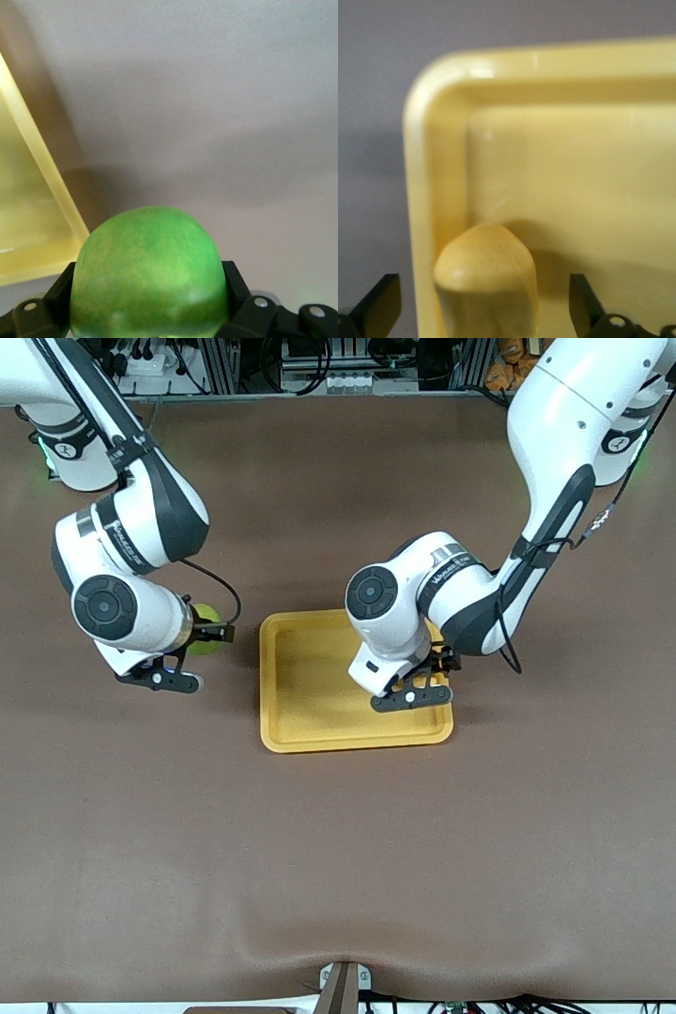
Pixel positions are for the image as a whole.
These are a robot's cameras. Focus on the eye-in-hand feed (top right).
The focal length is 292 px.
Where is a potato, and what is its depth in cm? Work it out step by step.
Position in the image: (484, 289)
Endpoints: (436, 292), (537, 292)
Size in pixels = 537 - 436 = 101 px
Actual size ~ 5.3 cm
Distance = focal length * actual size / size in pixels = 292 * 5.3 / 101 = 15.3 cm
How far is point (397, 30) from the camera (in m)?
0.18
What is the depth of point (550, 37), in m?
0.16
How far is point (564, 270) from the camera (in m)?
0.18
